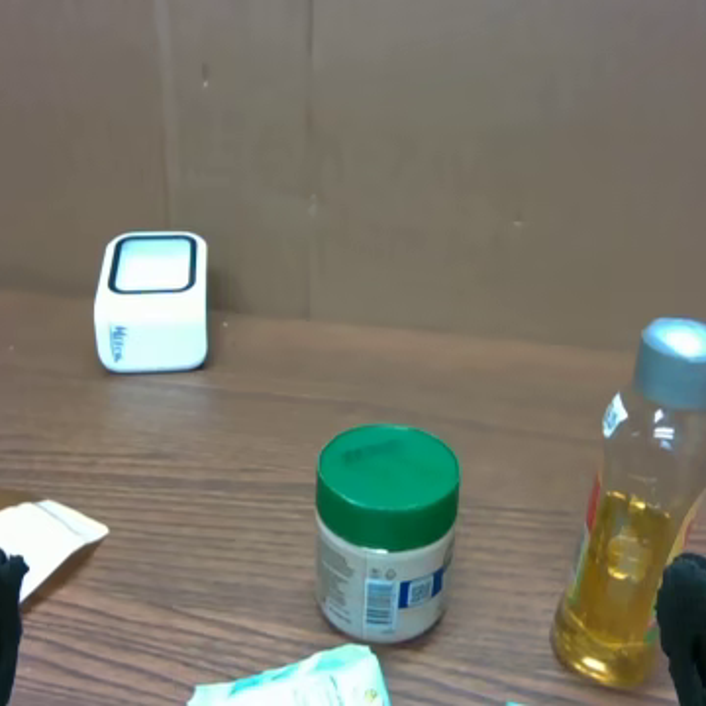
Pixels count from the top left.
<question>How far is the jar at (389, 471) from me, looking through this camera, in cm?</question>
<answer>28.4cm</answer>
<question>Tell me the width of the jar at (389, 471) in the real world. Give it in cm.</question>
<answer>6.0cm</answer>
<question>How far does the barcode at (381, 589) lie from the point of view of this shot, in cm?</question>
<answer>28.0cm</answer>
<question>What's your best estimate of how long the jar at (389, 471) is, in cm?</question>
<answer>9.9cm</answer>
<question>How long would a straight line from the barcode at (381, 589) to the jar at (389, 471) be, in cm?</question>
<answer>5.1cm</answer>
